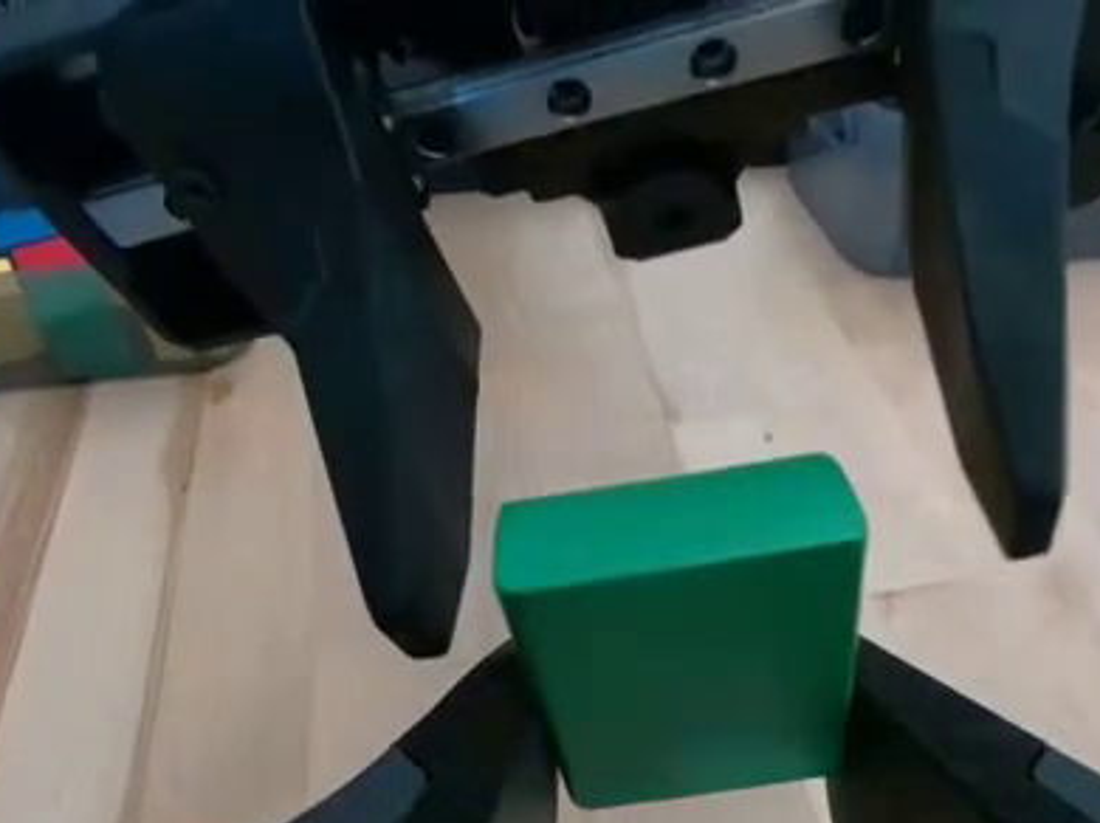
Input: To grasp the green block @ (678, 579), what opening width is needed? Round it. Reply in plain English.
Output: The physical width of the green block @ (678, 579) comes out to 3cm.
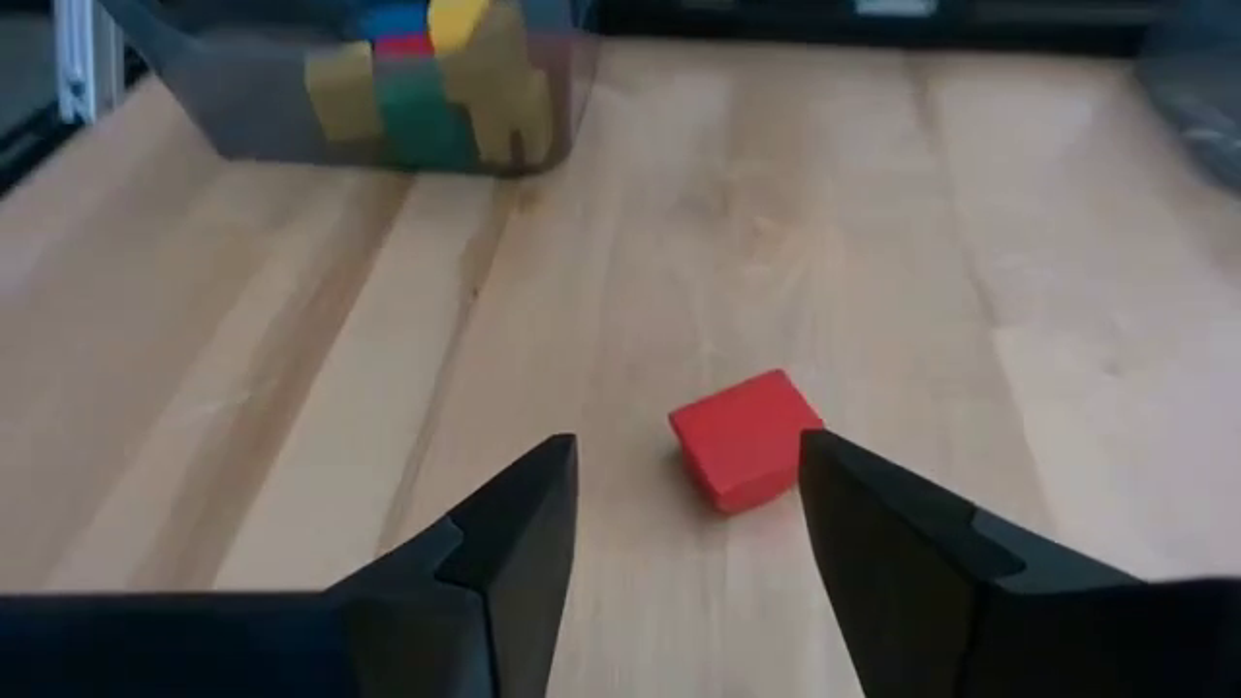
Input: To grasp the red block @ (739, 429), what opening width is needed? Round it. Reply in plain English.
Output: The physical width of the red block @ (739, 429) comes out to 4cm.
